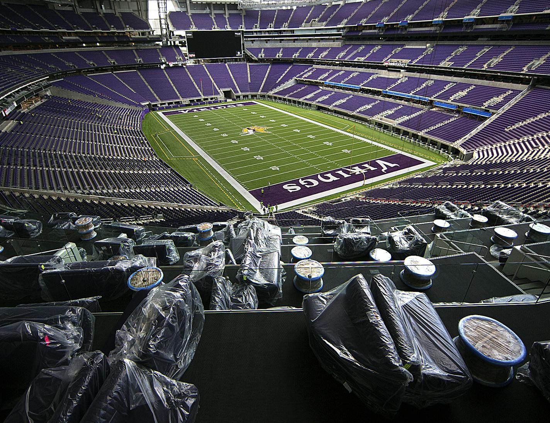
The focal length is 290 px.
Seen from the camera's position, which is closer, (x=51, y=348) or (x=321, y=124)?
(x=51, y=348)

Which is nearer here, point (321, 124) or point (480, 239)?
point (480, 239)

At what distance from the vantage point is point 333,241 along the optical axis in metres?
9.54

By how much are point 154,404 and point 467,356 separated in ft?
11.0

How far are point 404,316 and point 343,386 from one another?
42.1 inches

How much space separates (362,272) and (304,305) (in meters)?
2.05

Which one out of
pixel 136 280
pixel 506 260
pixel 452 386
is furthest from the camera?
pixel 506 260

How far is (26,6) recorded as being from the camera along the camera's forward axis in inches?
1764

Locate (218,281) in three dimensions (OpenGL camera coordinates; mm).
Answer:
(-988, -1224, -5090)

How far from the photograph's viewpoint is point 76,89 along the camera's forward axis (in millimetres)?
41000

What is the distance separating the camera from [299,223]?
50.2 feet

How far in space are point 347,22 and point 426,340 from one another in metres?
63.6

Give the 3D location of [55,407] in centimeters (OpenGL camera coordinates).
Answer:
(-192, -172, -255)

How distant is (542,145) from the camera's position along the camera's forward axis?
869 inches

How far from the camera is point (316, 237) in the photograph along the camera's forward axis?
10.0m

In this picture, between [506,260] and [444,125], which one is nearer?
[506,260]

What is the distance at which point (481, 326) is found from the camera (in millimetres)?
3490

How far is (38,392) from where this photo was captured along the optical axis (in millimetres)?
2645

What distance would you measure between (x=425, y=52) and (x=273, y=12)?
39282mm

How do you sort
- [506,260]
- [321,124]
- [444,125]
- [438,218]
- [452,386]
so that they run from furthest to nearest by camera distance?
[321,124] > [444,125] > [438,218] > [506,260] > [452,386]

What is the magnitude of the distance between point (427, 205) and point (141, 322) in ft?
51.2

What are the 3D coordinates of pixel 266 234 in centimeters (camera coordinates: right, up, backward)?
(-20, -57, -709)

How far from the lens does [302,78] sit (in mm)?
53656
